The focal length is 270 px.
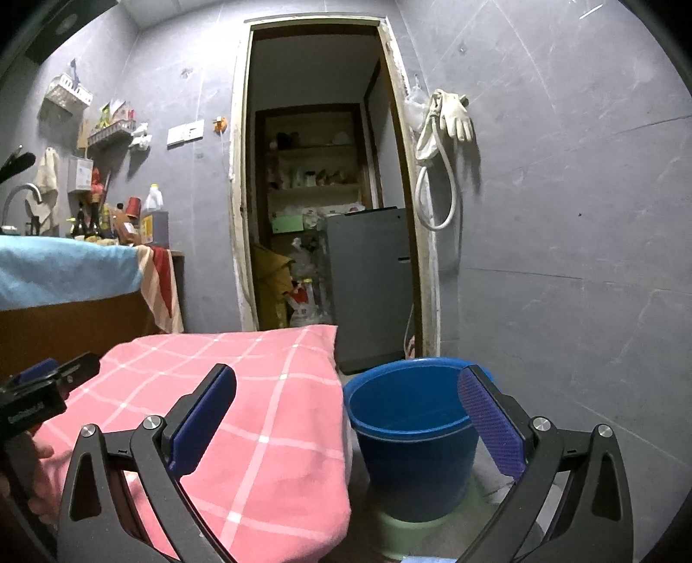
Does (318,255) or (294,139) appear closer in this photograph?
(318,255)

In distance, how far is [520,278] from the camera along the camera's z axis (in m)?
0.635

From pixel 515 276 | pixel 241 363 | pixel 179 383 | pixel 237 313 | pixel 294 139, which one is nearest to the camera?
pixel 179 383

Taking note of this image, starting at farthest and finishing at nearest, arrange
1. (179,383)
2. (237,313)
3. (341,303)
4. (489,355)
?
(341,303) → (237,313) → (489,355) → (179,383)

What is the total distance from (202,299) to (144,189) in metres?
0.536

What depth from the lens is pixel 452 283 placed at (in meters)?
1.003

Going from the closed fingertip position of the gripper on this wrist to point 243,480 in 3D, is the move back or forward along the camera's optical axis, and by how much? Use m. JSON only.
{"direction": "forward", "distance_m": 0.044}

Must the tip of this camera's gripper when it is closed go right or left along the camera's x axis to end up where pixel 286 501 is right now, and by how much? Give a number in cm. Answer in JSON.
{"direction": "left", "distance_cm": 4.8}

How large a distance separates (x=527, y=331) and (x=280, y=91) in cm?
239.5

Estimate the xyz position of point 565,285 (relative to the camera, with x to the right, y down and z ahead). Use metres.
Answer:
(0.525, -0.009, 0.465)

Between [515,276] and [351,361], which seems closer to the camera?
[515,276]

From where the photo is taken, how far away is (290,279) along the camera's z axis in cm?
186.7

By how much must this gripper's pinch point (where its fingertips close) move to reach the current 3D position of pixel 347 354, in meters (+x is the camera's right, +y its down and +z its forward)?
(0.022, 0.305, 1.239)

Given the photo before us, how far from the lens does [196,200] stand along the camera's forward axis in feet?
2.795

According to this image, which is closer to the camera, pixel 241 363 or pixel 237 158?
pixel 241 363

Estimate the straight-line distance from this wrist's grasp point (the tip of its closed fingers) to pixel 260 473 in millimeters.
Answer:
157

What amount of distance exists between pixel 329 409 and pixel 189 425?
23.6cm

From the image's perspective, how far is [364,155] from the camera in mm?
2066

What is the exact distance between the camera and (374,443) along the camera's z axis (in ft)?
1.062

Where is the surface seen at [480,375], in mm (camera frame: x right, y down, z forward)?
(56, 35, 93)

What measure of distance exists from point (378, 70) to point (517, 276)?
1.774 m

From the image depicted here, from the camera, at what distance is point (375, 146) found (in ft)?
6.345

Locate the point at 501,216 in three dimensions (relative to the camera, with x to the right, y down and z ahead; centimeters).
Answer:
(47.8, -21.7, 67.9)

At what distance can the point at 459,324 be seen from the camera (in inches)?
40.28

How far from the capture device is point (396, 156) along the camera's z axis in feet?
5.104

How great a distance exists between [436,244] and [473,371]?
0.961 meters

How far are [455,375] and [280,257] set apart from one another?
156.1cm
